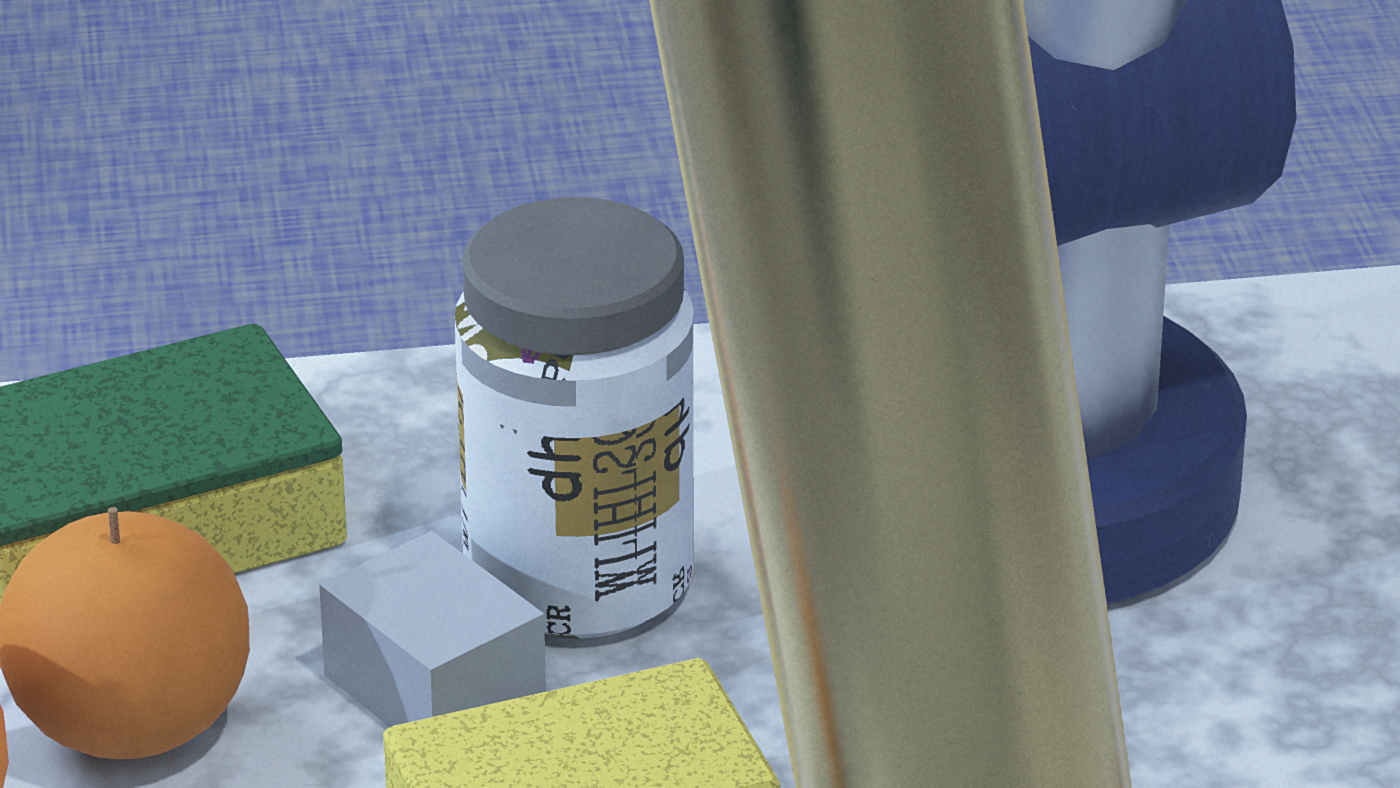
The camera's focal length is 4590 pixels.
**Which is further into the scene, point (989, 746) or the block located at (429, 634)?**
The block located at (429, 634)

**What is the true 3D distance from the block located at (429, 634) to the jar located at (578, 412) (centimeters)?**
7 centimetres

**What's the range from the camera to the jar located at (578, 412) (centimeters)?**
123 centimetres

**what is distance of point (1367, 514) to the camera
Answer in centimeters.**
133 centimetres

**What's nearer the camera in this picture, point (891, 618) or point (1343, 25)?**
Point (891, 618)

